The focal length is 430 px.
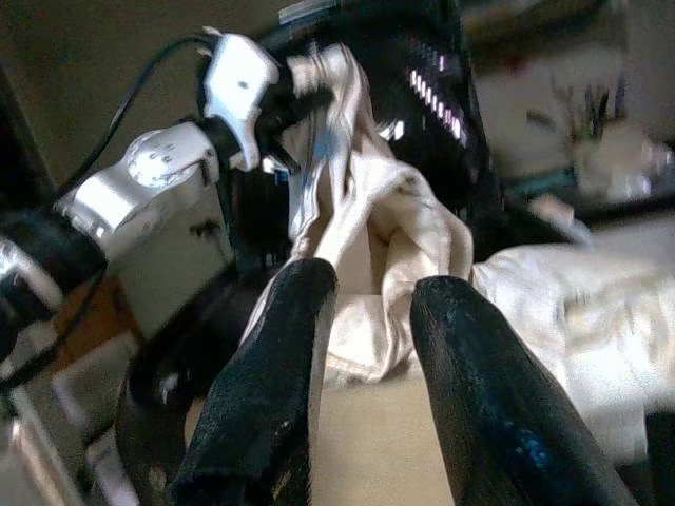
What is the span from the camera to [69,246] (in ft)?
0.951

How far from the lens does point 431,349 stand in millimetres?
85

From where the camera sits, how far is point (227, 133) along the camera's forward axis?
1.174 ft

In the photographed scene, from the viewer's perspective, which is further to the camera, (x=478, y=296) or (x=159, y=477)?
(x=159, y=477)

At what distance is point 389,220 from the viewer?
0.392 m

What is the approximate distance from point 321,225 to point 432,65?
456 mm

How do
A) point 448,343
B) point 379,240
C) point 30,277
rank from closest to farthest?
point 448,343
point 30,277
point 379,240

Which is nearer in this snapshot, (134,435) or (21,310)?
(21,310)

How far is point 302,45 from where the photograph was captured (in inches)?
29.32

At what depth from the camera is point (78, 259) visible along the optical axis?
0.294m

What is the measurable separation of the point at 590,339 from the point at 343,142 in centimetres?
26.1

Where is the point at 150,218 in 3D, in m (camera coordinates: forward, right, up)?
(0.325, -0.144, 0.024)

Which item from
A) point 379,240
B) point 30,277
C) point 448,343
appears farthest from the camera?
point 379,240

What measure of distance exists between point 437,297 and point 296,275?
0.030 metres

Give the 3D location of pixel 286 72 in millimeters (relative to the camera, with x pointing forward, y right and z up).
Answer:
(353, -43, 148)

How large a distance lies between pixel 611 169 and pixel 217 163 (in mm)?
962

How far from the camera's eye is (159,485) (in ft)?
1.423

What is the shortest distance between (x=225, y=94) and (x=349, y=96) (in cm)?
11.9

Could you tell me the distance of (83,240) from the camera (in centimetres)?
29.6

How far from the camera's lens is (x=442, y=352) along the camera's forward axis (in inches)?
3.04

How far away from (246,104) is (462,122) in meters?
0.458

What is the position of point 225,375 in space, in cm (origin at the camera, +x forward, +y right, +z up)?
(6.4, -1.7, -1.9)

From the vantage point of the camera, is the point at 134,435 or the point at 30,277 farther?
the point at 134,435
